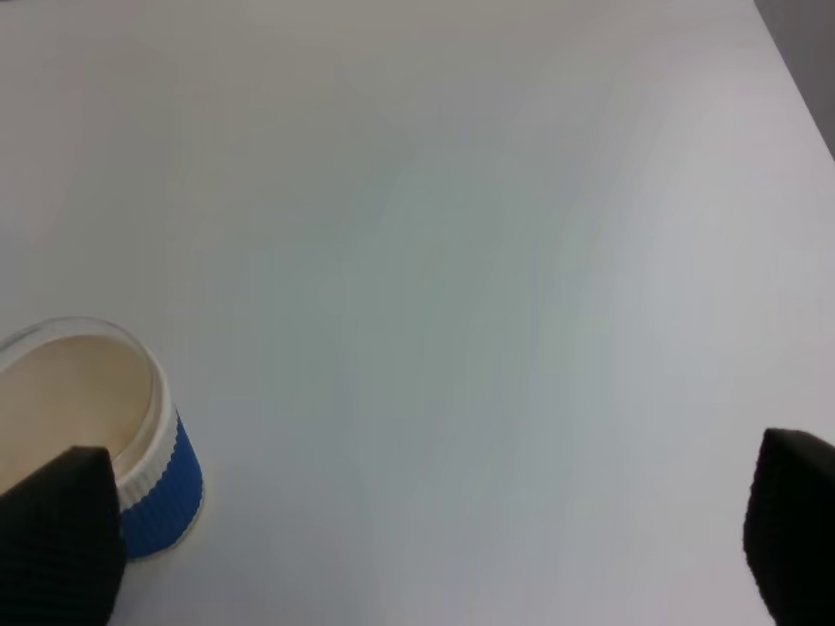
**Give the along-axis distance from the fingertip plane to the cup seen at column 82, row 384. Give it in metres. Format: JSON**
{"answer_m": 0.166}

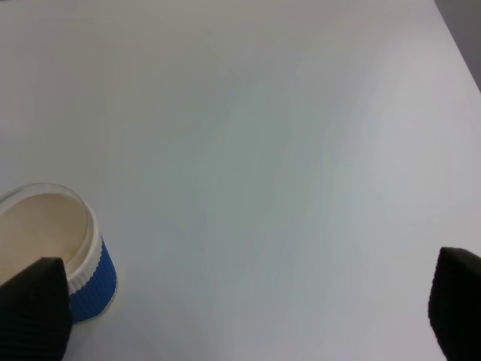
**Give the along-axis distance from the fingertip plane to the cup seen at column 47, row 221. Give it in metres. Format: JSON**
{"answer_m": 0.166}

